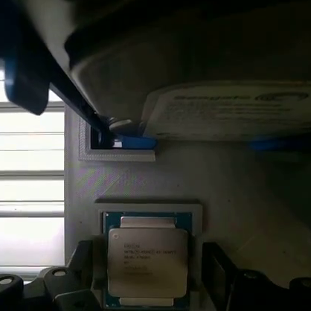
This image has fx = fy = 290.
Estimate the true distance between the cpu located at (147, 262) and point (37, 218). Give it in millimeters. about 71 mm
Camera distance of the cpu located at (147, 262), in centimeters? about 15.0 cm
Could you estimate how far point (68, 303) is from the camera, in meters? about 0.078 m
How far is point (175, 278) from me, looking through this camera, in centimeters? about 15.1 cm
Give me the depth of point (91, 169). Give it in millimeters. about 160 mm
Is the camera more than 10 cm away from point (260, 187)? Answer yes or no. yes
